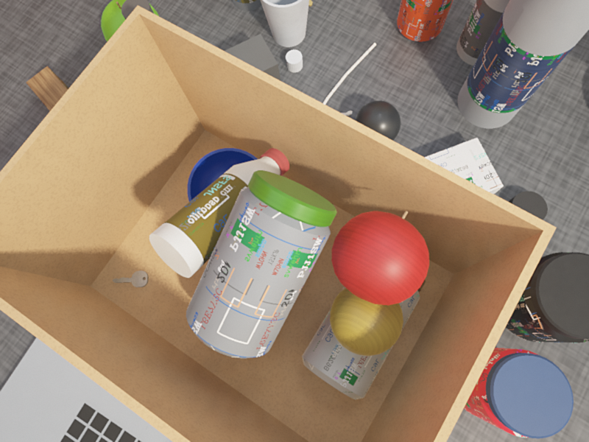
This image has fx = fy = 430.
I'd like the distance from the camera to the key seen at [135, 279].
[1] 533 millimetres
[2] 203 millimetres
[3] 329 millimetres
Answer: 1
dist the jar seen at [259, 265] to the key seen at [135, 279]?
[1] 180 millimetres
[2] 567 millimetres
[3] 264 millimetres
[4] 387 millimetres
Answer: 3
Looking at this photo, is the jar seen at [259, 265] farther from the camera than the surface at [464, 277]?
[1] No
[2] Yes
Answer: 1
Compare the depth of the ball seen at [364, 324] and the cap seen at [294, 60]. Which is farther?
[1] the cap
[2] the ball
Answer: 1
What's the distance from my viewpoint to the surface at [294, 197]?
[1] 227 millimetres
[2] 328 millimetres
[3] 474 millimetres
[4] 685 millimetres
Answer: 2
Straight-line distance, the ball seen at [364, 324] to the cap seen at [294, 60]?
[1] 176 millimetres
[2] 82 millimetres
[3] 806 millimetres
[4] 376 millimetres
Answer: 4
